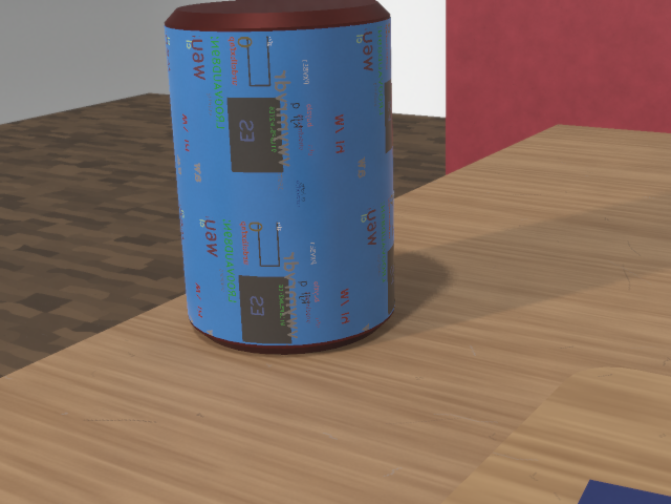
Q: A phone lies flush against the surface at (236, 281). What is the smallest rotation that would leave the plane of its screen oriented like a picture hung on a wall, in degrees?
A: 0
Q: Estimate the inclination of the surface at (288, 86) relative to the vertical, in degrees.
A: 0
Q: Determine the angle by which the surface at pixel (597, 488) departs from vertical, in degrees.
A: 90
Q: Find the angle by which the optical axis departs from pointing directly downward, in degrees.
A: 72
